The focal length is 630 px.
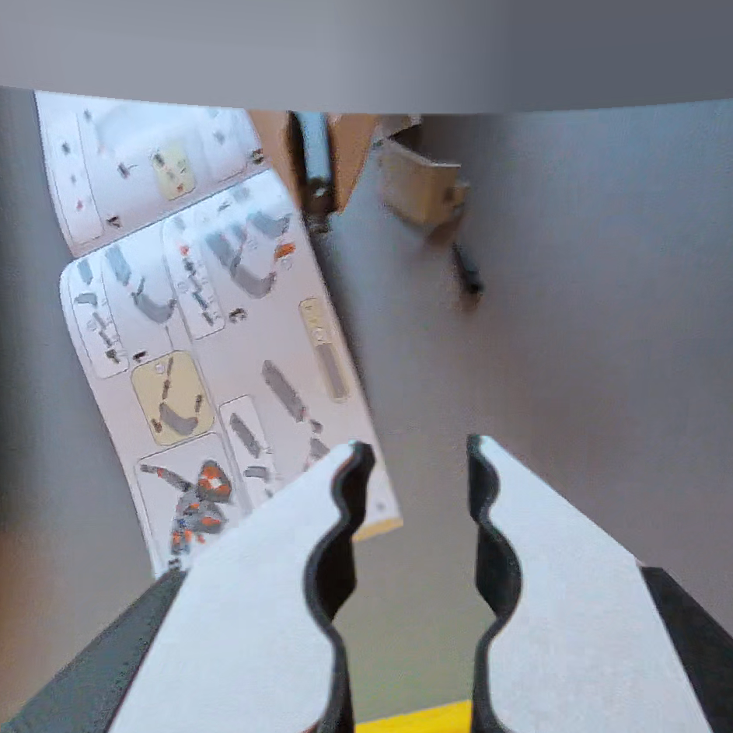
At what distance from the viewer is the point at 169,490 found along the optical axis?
304 mm

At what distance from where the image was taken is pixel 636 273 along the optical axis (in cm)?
26.6

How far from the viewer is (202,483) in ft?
0.982

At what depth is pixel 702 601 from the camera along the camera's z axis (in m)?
0.222

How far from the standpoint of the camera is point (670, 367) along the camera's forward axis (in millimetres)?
251

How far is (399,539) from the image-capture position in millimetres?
266

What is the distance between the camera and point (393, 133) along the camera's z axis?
0.318 m

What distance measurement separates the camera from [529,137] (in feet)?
0.971

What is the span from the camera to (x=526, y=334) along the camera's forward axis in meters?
0.273

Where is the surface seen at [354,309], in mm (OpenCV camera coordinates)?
(-4, -23, 301)

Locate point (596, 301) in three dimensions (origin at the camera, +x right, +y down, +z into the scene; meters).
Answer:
(0.098, -0.025, 0.267)
